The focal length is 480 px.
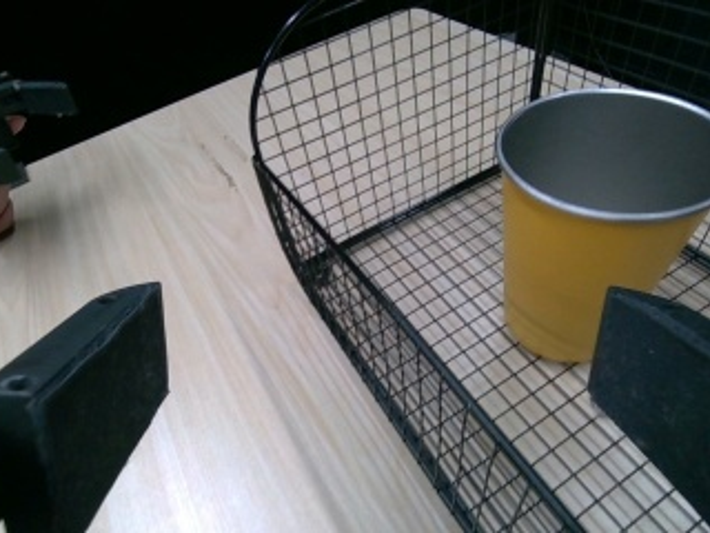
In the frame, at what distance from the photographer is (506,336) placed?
27.4 cm

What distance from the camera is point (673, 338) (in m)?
0.072

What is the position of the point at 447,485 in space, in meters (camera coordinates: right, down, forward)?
(0.042, 0.100, 0.223)

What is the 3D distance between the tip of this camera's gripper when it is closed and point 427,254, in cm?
22.1

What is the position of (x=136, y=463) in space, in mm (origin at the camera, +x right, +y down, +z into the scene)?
(-119, 107, 255)

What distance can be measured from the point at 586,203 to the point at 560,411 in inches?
4.24

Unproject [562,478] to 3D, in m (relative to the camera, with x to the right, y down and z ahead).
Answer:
(0.094, 0.096, 0.223)

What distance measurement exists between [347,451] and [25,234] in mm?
354

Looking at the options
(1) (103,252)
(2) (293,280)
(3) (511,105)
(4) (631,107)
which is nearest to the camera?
(4) (631,107)

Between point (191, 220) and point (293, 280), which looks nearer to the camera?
point (293, 280)

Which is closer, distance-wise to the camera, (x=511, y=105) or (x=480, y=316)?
(x=480, y=316)

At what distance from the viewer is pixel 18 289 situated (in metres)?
0.362

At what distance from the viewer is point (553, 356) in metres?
0.252

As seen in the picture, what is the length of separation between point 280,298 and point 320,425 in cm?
9.5

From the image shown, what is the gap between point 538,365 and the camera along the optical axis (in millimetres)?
260

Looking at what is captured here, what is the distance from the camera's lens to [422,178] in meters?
0.386

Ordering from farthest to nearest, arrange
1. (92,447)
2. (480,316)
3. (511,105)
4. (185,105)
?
(185,105) > (511,105) > (480,316) > (92,447)

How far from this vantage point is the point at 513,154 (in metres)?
0.223

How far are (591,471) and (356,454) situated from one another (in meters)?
0.109

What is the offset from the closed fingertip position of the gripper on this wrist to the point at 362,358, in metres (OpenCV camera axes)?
(0.001, 0.045, 0.159)

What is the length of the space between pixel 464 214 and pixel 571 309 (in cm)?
14.7

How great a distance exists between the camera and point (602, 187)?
24.7cm

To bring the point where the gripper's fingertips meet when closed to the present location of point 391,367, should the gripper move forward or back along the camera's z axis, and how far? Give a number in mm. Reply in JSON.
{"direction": "forward", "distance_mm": 160}

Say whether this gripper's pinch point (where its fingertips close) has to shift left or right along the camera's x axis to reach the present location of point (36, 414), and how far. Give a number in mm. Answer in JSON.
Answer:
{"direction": "left", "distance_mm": 40}

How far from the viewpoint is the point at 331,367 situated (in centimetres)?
28.1

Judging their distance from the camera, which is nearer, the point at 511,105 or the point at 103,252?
the point at 103,252

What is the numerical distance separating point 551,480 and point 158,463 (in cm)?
19.7
